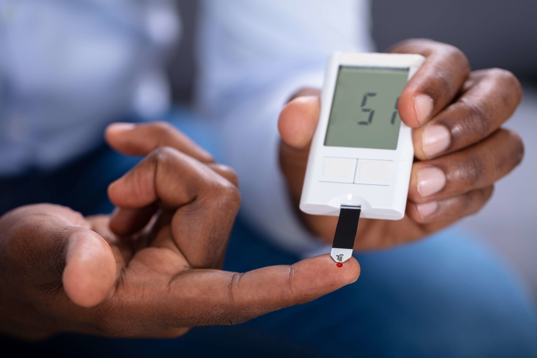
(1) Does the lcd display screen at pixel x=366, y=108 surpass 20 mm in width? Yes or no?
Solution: Yes.
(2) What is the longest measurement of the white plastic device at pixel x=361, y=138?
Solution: 80 mm.
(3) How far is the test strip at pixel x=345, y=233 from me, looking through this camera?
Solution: 300 mm.
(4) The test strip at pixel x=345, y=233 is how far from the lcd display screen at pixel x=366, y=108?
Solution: 84 mm.
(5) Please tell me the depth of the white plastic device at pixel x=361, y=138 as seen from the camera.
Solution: 344 mm.
